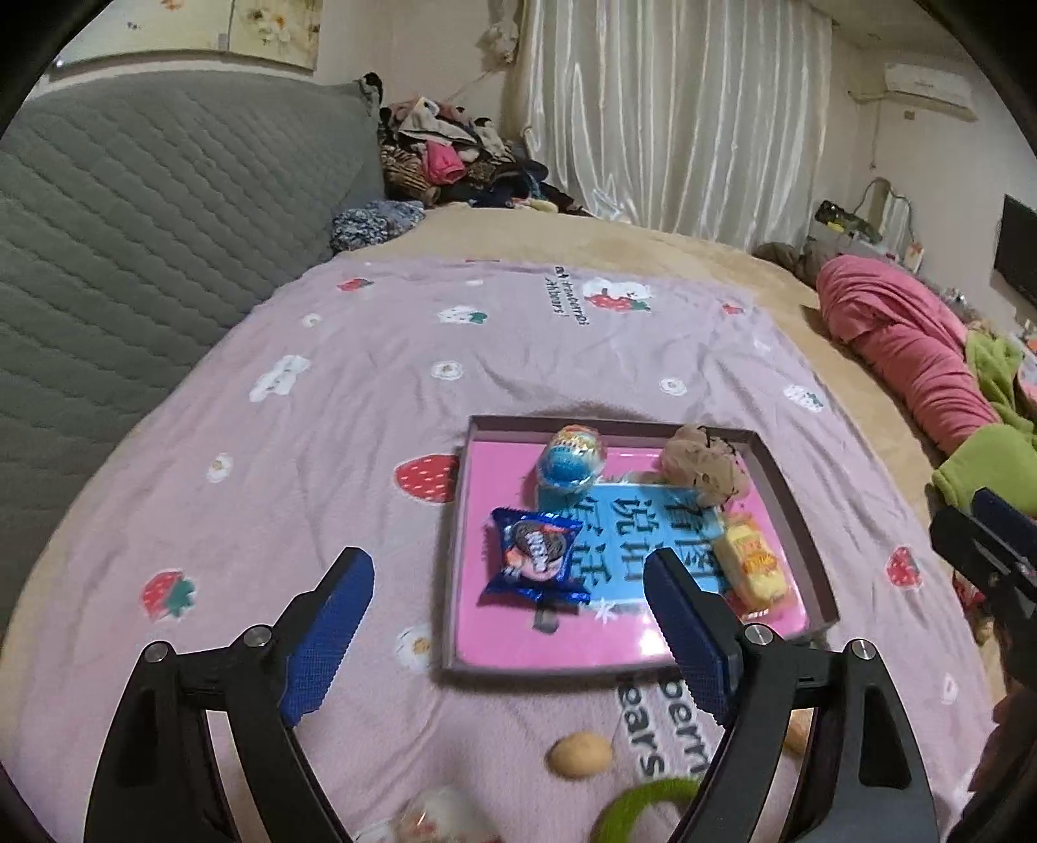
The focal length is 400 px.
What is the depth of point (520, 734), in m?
0.200
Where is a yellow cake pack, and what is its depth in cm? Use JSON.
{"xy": [752, 565], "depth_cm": 26.0}
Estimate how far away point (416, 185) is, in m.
1.287
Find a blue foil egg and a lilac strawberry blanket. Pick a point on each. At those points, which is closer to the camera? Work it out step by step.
Blue foil egg: pixel (571, 458), depth ≈ 31.3 cm
Lilac strawberry blanket: pixel (363, 415), depth ≈ 39.4 cm
Depths: 31.3 < 39.4
Closer: blue foil egg
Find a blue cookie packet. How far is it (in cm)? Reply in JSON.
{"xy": [535, 558], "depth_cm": 26.7}
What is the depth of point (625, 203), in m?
2.034
